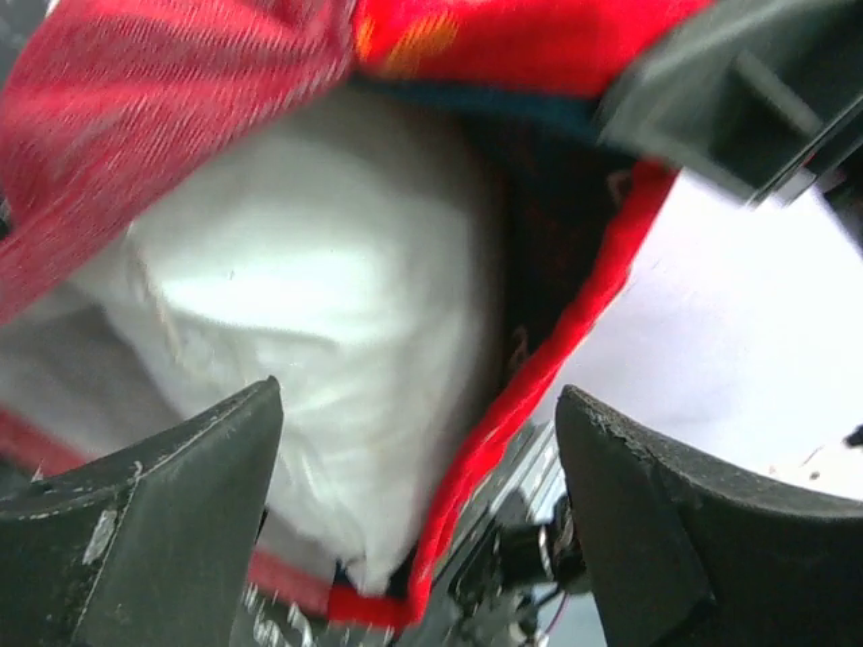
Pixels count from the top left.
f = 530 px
1. gripper pushed 8 cm where it points... still short of the pillow located at (x=310, y=310)?
no
2. Should the hand be moved left or right to match up with the pillow located at (x=310, y=310)? Reply in plain English.
Relative to the end effector, the pillow located at (x=310, y=310) falls on the left.
